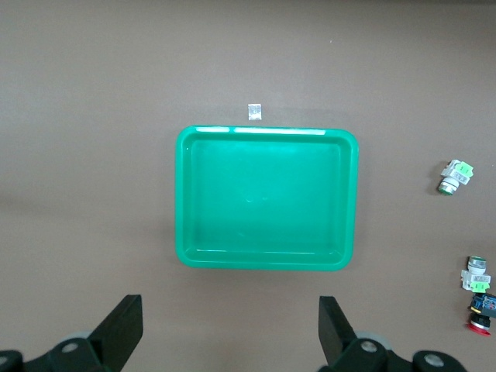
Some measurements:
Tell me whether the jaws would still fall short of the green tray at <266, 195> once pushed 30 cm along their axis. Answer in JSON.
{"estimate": true}
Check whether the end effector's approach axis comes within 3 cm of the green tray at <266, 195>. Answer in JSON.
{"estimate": false}
